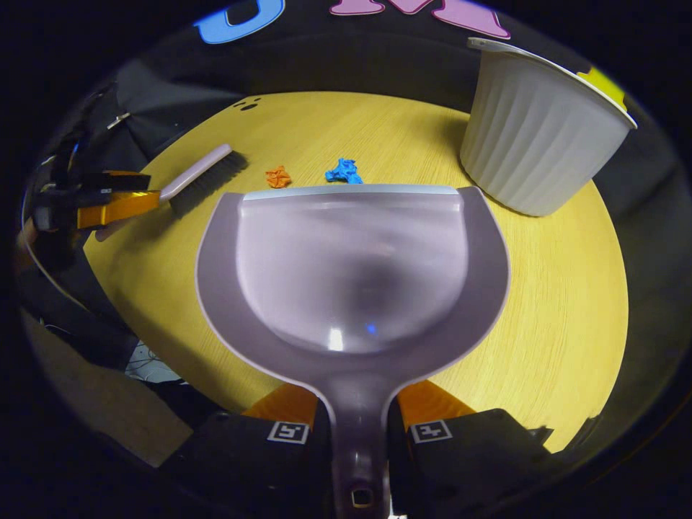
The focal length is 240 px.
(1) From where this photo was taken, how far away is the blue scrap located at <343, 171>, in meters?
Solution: Roughly 0.272 meters
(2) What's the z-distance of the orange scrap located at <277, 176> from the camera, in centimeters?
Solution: Roughly 27.7 centimeters
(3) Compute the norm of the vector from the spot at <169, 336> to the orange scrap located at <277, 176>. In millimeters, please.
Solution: Roughly 264 millimeters
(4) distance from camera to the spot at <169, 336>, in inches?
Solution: Roughly 7.7 inches
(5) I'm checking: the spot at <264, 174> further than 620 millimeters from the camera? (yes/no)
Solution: No
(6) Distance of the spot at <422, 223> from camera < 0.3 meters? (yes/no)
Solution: Yes
